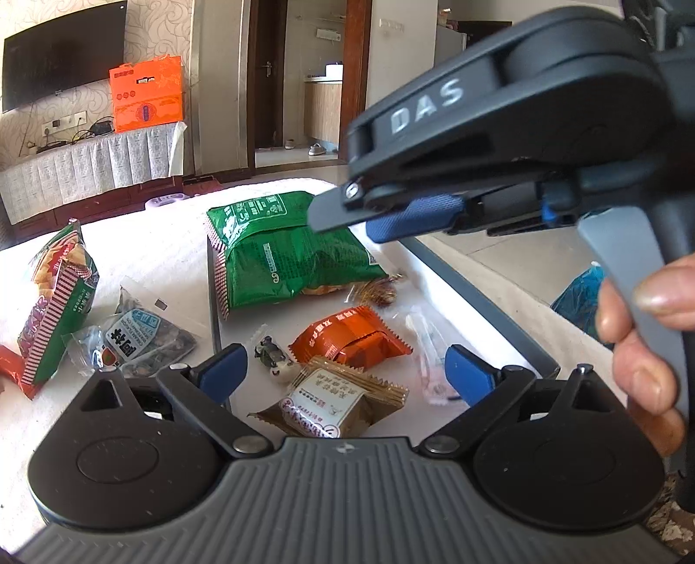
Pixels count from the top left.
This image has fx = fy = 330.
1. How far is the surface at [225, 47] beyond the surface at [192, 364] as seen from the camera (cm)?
About 148 cm
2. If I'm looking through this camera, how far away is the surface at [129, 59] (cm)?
About 136 cm
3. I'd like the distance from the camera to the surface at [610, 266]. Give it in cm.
About 7 cm
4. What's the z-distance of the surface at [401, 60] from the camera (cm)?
About 241 cm
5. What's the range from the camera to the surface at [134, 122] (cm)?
About 133 cm
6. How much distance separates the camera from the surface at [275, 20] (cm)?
About 267 cm
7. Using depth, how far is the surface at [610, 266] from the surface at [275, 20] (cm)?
About 385 cm
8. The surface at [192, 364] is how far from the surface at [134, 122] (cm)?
About 177 cm
